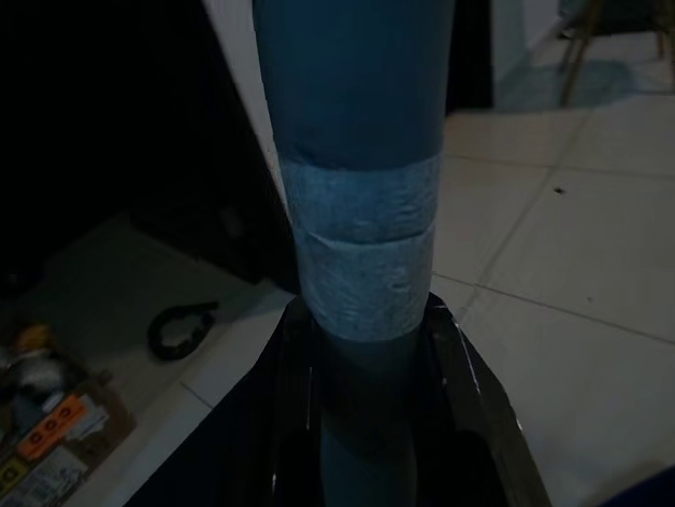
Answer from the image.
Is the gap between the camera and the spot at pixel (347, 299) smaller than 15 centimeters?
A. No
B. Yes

B

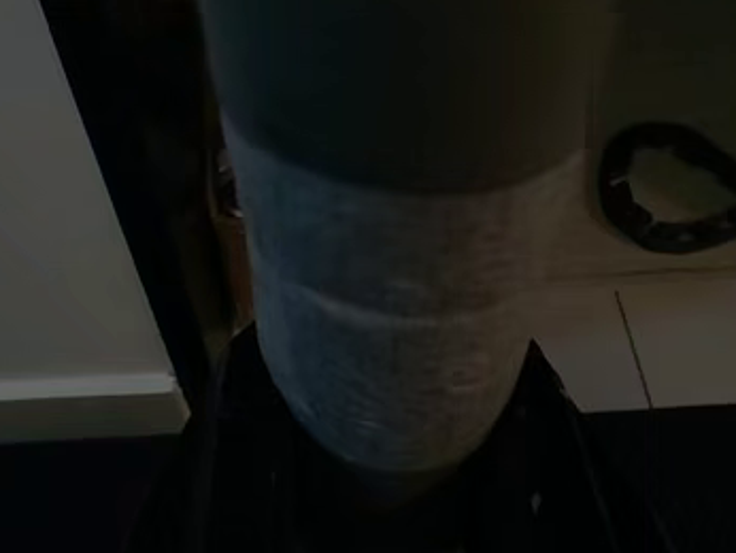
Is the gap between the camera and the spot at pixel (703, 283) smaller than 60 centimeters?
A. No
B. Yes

A

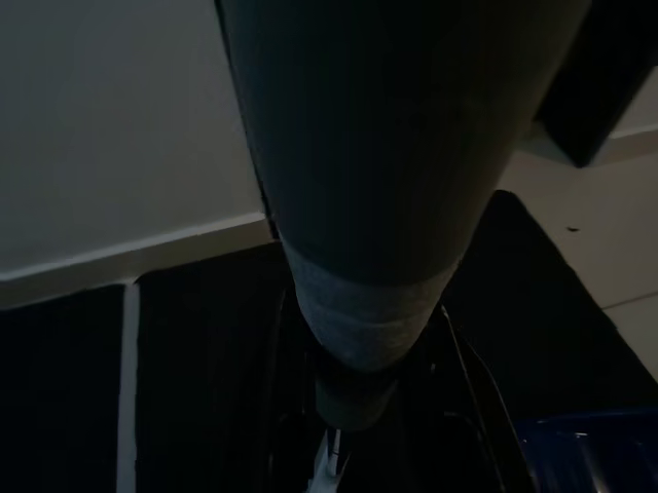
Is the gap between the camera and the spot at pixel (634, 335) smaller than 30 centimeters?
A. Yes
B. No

B

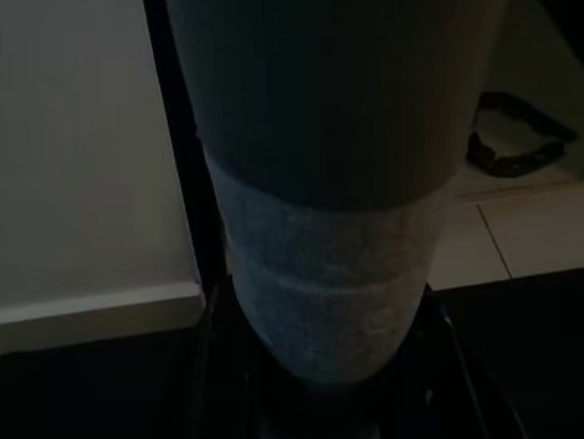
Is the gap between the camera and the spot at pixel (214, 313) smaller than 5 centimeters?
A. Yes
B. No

B

